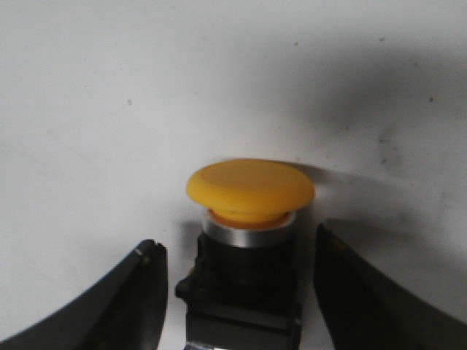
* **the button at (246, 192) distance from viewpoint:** 4 inches
